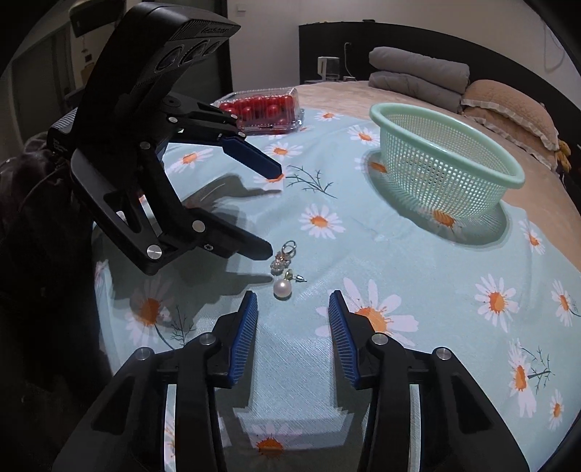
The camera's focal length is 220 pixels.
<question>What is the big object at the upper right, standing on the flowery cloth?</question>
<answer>a pale green basket</answer>
<question>How far away from the viewer does the spot at pixel (374, 345) sit, in centimetres?</question>
<answer>7.2</answer>
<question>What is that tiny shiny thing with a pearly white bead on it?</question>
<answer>It looks like a small piece of silvery jewellery, perhaps an earring.</answer>
<question>How far does the camera sit from the spot at pixel (322, 372), in centimetres?</question>
<answer>10.4</answer>
<question>I need to know: is the point at (283, 287) nearer the camera than the spot at pixel (224, 337) is?</question>
<answer>no</answer>
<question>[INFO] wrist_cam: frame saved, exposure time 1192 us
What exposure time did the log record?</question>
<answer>1192 us</answer>
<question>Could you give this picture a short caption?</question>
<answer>Robot gripper over a daisy-print cloth</answer>
